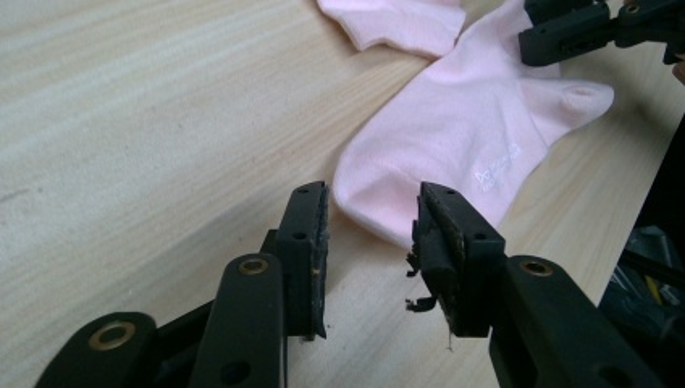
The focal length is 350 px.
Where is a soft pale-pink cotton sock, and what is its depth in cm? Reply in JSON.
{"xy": [464, 133], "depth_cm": 15.7}
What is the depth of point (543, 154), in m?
0.191
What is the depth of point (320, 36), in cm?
15.7
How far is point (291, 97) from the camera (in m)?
0.141
